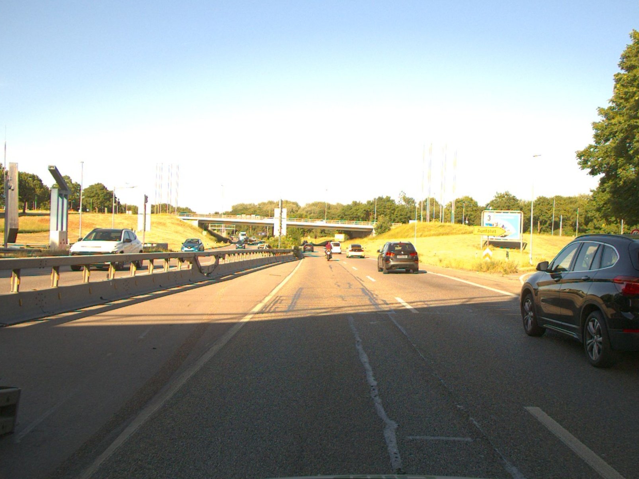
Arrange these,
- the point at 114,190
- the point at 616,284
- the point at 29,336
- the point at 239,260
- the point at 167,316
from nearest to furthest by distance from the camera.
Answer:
1. the point at 616,284
2. the point at 29,336
3. the point at 167,316
4. the point at 239,260
5. the point at 114,190

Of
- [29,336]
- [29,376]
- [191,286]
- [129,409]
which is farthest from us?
[191,286]

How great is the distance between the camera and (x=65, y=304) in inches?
472

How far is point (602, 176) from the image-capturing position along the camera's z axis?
48.7 metres

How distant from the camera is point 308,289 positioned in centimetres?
2048

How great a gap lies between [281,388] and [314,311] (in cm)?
732

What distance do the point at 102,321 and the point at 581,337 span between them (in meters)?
7.51

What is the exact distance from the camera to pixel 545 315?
9.91m

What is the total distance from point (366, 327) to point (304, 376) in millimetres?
4175

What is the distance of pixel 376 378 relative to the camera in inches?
285

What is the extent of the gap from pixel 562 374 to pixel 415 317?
561 centimetres

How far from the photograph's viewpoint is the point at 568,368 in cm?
779

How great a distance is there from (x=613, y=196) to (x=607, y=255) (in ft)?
135

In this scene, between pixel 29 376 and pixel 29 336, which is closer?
pixel 29 376

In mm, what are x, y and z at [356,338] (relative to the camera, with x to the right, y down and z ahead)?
(588, 1497, 10230)

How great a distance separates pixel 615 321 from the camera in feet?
24.2

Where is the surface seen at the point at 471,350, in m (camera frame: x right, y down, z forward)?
(2.17, 1.51, 9.12)

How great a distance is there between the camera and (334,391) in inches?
261

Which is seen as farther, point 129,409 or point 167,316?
point 167,316

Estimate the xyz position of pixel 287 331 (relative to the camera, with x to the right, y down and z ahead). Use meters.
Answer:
(-0.54, 1.50, 11.06)

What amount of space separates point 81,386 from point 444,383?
3.77 metres

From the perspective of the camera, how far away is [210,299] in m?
15.8

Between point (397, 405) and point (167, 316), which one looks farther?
point (167, 316)
